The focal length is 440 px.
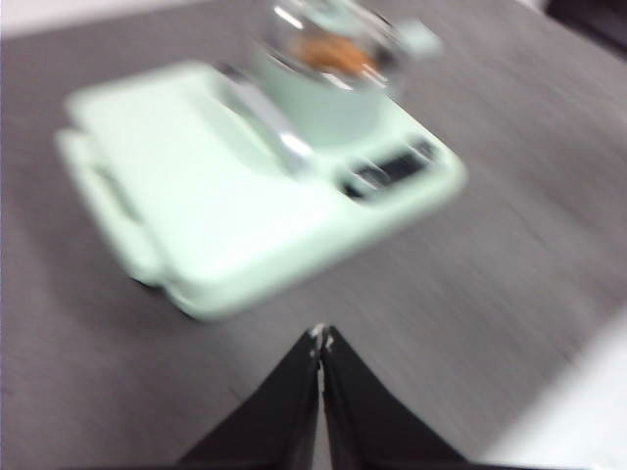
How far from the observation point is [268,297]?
432 mm

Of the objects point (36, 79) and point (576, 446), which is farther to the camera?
point (36, 79)

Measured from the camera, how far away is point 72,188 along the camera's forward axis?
484 mm

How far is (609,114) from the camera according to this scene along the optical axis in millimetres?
707

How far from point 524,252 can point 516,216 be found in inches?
2.12

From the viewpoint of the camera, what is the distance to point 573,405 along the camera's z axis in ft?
1.314

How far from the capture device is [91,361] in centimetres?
37.4

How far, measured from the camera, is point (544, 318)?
1.495 ft

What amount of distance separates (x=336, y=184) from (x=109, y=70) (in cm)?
39.3

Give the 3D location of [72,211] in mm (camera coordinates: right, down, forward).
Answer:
(-259, -24, 465)

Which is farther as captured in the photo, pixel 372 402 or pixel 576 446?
pixel 576 446

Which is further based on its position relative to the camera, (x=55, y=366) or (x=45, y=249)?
(x=45, y=249)

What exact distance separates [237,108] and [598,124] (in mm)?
561

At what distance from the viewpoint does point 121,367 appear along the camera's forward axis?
37.4cm

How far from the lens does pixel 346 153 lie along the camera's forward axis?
483 millimetres

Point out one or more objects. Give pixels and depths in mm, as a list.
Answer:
- potato (333, 53): 443 mm
- pot (328, 93): 428 mm

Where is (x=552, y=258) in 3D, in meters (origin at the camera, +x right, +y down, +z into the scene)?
(0.262, 0.027, 0.507)

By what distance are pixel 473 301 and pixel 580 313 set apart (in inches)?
4.47
